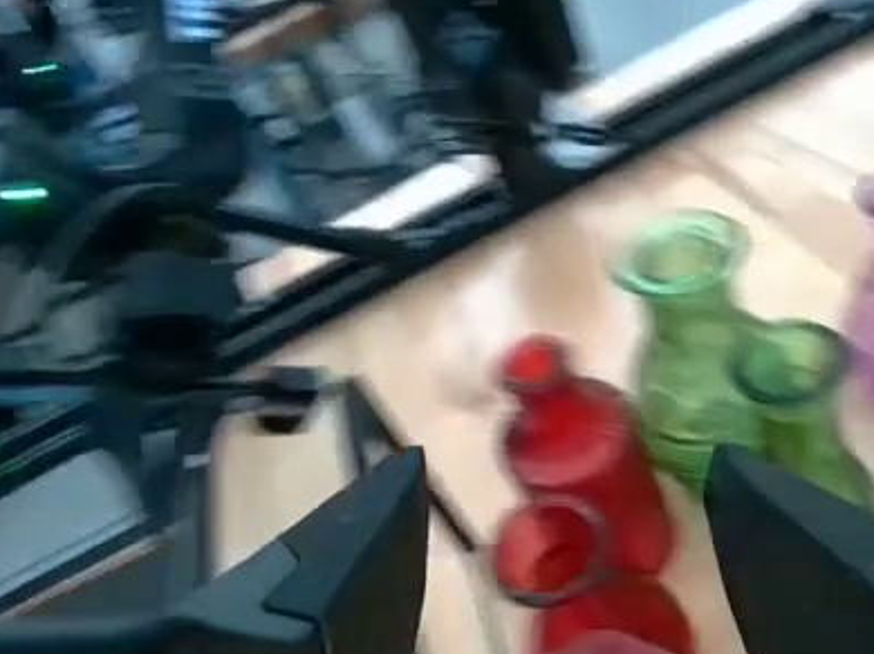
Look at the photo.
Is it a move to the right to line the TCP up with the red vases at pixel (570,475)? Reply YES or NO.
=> YES.
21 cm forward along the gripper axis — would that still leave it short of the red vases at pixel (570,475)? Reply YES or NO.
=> NO.
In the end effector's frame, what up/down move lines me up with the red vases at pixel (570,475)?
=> 8.3 cm down.
